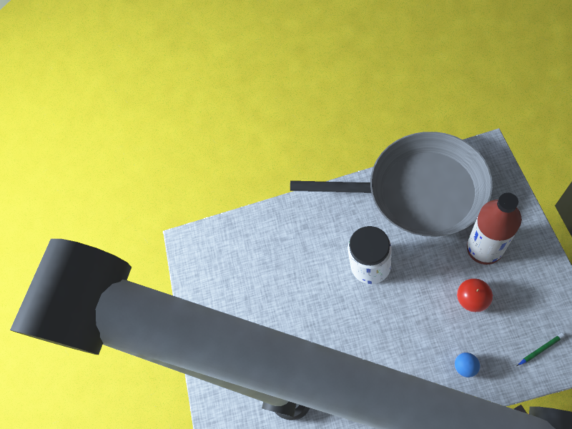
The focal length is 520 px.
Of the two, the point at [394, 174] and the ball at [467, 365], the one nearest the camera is the ball at [467, 365].
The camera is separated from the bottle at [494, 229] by 34.2in.
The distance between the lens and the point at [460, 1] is 82.7in.
